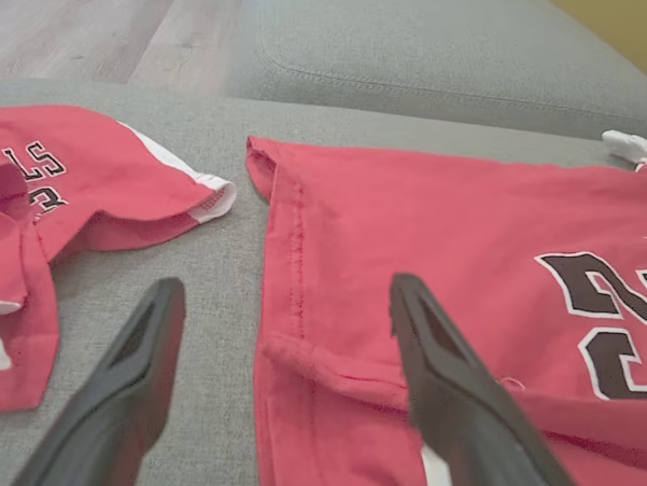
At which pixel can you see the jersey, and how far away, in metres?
[563, 351], 0.228 metres

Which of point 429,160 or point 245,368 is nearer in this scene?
point 245,368

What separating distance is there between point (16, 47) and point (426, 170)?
1.35 metres

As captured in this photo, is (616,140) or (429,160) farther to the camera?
(616,140)

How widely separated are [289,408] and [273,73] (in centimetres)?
47.6

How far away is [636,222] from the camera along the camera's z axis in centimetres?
32.6

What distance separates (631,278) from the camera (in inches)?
10.93

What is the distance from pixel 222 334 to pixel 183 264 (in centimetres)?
4.5

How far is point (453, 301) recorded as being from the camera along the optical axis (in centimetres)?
23.7

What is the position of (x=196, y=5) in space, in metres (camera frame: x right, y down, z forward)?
(-0.437, -0.816, 1.780)

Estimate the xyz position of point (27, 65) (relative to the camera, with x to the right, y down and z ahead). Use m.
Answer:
(-0.716, -0.432, 1.217)

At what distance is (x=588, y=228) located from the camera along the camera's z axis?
0.31m

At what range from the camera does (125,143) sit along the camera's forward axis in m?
0.28

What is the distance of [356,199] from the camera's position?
11.58 inches

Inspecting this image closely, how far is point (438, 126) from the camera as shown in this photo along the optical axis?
16.45 inches

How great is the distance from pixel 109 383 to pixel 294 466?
101 millimetres

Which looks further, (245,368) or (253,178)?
(253,178)

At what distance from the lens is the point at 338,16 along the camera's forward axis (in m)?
0.66
